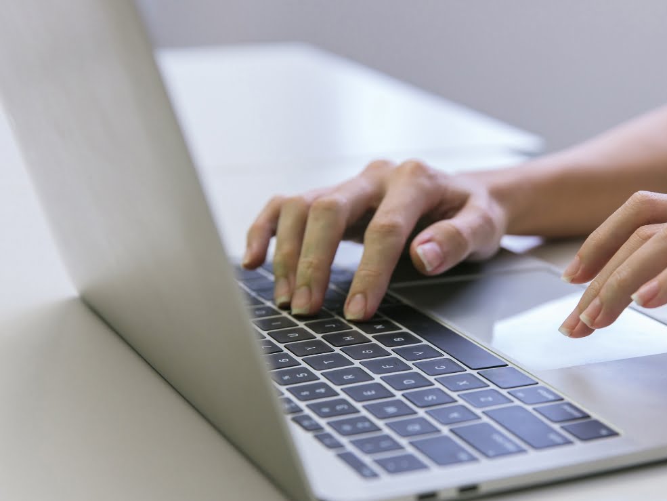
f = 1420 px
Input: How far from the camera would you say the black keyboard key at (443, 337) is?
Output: approximately 26.1 in
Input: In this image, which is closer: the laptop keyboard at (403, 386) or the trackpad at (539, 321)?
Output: the laptop keyboard
